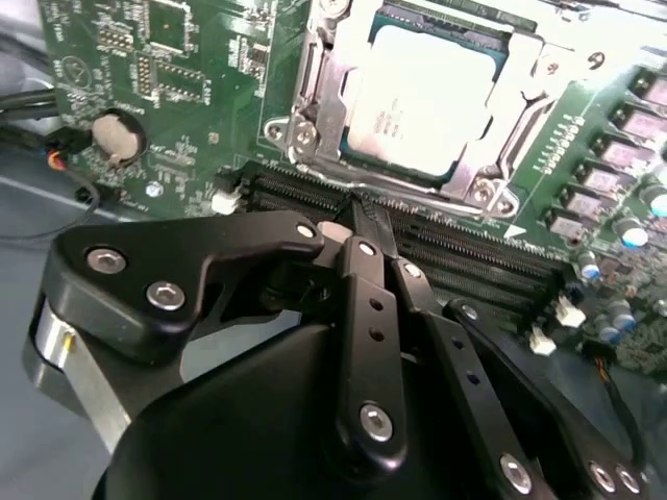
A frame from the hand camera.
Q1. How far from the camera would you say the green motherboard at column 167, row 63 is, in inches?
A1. about 6.1 in

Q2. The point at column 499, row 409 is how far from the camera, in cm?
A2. about 8.0 cm

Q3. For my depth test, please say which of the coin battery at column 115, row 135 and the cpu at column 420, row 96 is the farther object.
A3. the coin battery

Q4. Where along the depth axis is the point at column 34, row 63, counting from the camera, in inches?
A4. about 7.2 in

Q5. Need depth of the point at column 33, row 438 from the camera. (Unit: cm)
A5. about 12.2 cm

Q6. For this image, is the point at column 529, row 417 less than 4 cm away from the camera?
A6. no

